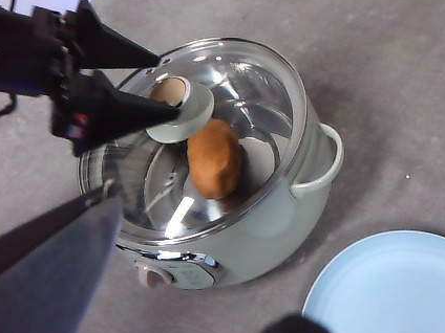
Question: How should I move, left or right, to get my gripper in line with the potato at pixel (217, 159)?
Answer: left

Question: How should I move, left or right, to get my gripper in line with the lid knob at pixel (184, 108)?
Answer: left

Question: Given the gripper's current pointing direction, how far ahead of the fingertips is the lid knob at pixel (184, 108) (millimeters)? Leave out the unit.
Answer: 306

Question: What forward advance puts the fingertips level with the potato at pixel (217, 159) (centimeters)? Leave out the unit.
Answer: 31.2

